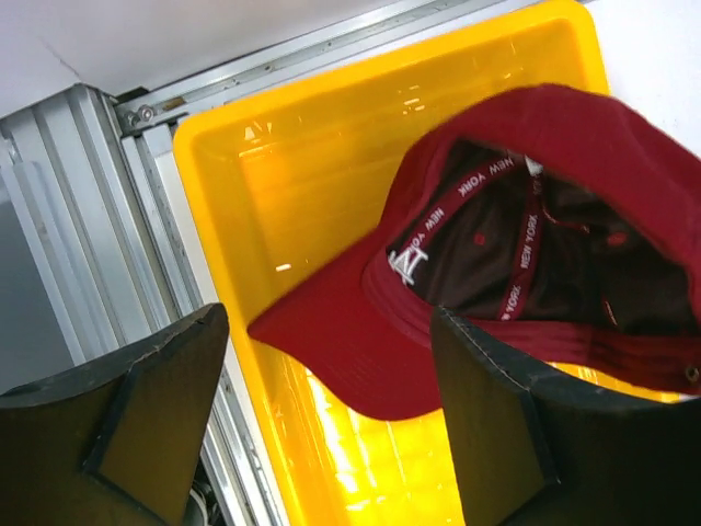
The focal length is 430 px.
Where is the white LA logo at column 402, row 263 relative to the yellow tray at column 288, row 167 in the image, left or right? Format: JSON

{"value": "right"}

From the camera's view, to reach the yellow tray at column 288, row 167, which way must the dark red cap at column 487, row 214 travel horizontally? Format: JSON

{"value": "left"}

If the gripper moves 3.6 inches straight forward, do its fingertips overshoot the position level with the yellow tray at column 288, row 167? Format: JSON

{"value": false}

In screen terms, is the white LA logo at column 402, row 263 up or down from the yellow tray at column 288, row 167? Format: JSON

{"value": "down"}

